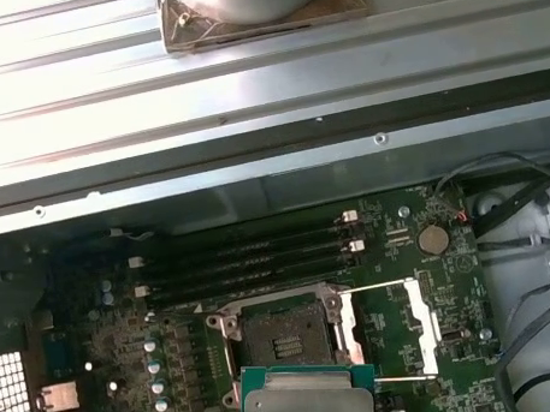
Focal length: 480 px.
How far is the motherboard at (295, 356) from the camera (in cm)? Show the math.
Real size ≈ 28.4 cm
Opposite edges: (72, 383), (496, 332)
Size in the image = sqrt((496 - 72)^2 + (383 - 332)^2) = 427 px
Distance from the camera = focal length * real size / size in the image = 480 * 28.4 / 427 = 31.9 cm
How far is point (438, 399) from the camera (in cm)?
32.4
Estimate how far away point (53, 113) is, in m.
0.37
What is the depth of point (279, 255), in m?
0.33
